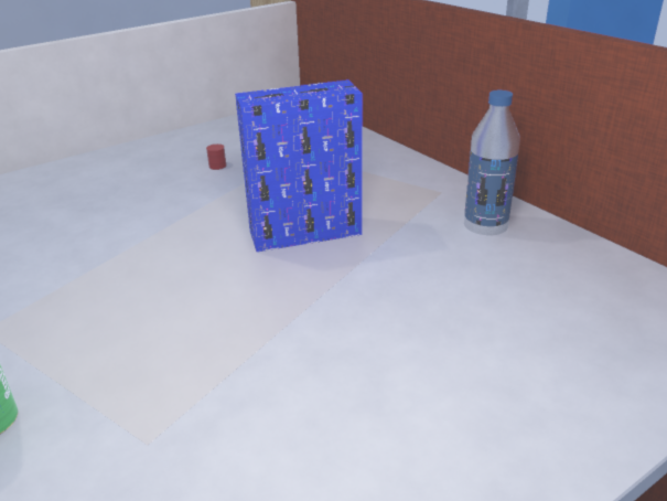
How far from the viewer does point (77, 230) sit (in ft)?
3.164

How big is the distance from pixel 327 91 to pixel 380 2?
0.397 m

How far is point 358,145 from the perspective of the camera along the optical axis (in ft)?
2.794

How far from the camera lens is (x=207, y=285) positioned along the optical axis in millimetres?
831

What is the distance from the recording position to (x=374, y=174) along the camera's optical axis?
1.103 m

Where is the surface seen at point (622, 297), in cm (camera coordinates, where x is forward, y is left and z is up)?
(79.1, -35.9, -5.8)

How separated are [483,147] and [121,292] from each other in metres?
0.526

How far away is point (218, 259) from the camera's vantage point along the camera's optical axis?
0.883 meters

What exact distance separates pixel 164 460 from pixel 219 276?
0.997 feet

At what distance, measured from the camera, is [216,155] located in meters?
1.123

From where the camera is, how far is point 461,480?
0.570 meters

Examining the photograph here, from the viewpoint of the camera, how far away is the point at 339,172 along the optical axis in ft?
2.839

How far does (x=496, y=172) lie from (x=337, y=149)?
22.3cm

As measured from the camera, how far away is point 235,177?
111.1cm

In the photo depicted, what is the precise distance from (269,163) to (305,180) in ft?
0.192

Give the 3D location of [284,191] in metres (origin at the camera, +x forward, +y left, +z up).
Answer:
(0.858, 0.067, 0.082)

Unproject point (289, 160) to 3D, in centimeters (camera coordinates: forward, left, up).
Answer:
(83.5, 6.0, 12.2)

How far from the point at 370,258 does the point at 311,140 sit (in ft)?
0.606
